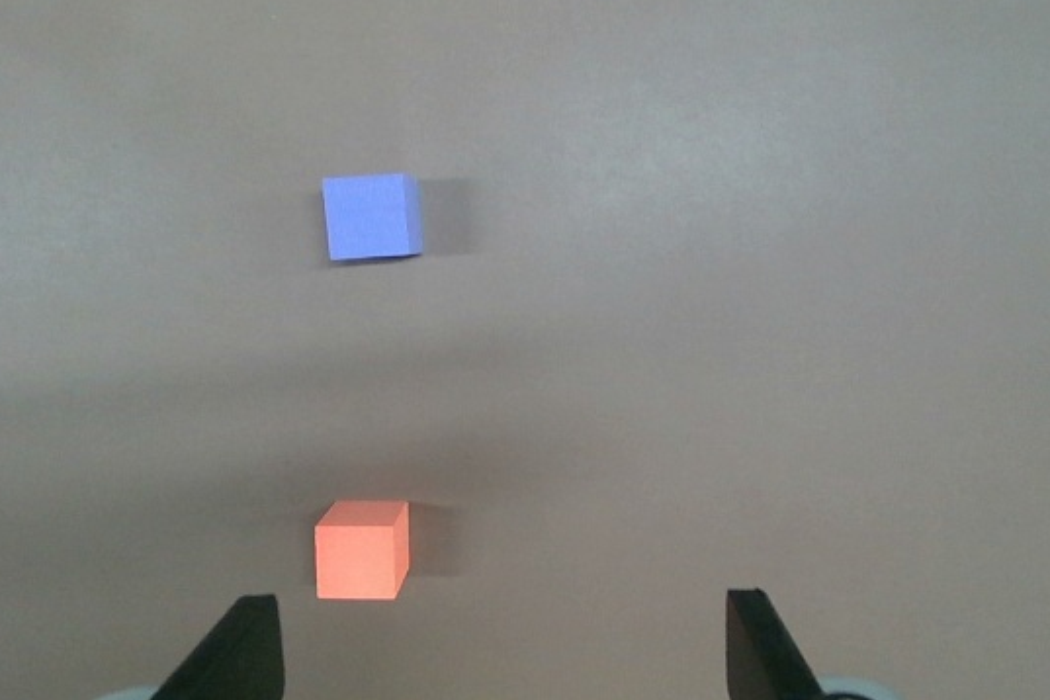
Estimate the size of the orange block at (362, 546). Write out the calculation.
Real size ≈ 7.8 cm
Opposite edges: (362, 501), (362, 599)
Size in the image = 599 - 501 = 98 px
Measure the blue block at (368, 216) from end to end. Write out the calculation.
Real size ≈ 6.6 cm
Opposite edges: (327, 220), (418, 213)
Size in the image = √((418 - 327)² + (220 - 213)²) = 91 px
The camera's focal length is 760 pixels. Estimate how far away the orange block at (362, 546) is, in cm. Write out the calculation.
Distance = focal length · real size / size in the image = 760 · 7.8 / 98 = 60.5 cm
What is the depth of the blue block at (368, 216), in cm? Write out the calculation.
Distance = focal length · real size / size in the image = 760 · 6.6 / 91 = 55.1 cm
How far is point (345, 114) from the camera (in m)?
0.604
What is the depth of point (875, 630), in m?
0.659
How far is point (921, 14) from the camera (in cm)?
58.8
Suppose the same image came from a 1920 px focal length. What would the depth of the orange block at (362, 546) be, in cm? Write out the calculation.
Distance = focal length · real size / size in the image = 1920 · 7.8 / 98 = 152.8 cm
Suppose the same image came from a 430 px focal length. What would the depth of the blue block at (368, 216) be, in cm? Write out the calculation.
Distance = focal length · real size / size in the image = 430 · 6.6 / 91 = 31.2 cm
